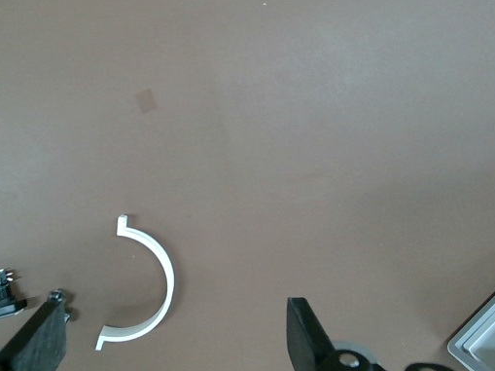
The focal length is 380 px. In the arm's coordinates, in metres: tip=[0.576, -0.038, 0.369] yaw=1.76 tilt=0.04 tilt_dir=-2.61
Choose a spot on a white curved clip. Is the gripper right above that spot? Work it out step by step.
White curved clip: at (111, 334)
Spot straight below the gripper: (198, 195)
Offset right in the image ≈ -0.128 m
Offset up in the image ≈ -0.193 m
Image right, in the arm's axes = (cos(yaw), sin(yaw)) = (cos(1.76), sin(1.76)) = (-0.188, 0.982)
Image up, in the arm's axes = (-sin(yaw), cos(yaw)) = (-0.982, -0.188)
Move = offset right · image right + offset up · image up = -0.128 · (-0.188, 0.982) + (-0.193) · (-0.982, -0.188) = (0.214, -0.089) m
Target = tip + move = (0.576, -0.038) + (0.214, -0.089) = (0.790, -0.127) m
Distance to move = √(0.214² + (-0.089)²) = 0.232 m
Lined up (within 0.02 m)? 0.232 ≥ 0.02, so no
